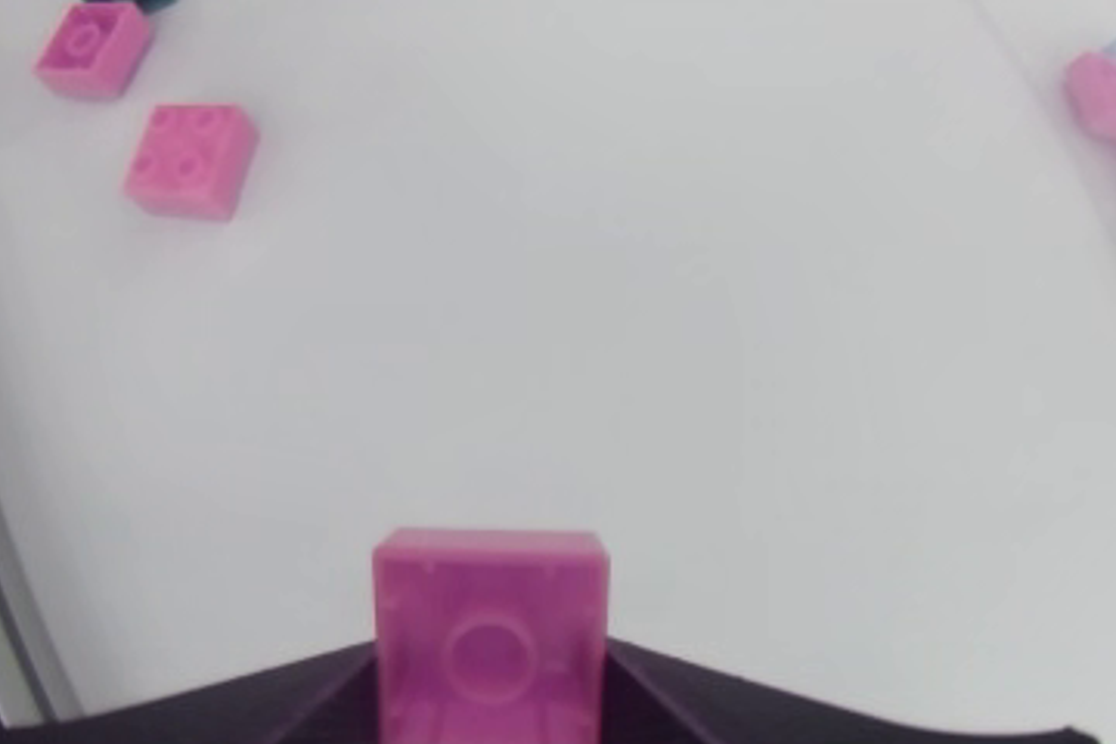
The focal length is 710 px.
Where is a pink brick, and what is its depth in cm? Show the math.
Location: (488, 596)
Endpoints: (379, 647), (602, 647)
Size in the image = 602 - 379 = 223 px
True size ~ 3.0 cm
Depth = focal length * true size / size in the image = 710 * 3.0 / 223 = 9.6 cm
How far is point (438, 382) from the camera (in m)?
0.192
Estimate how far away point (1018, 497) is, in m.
0.187
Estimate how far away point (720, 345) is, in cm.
19.1
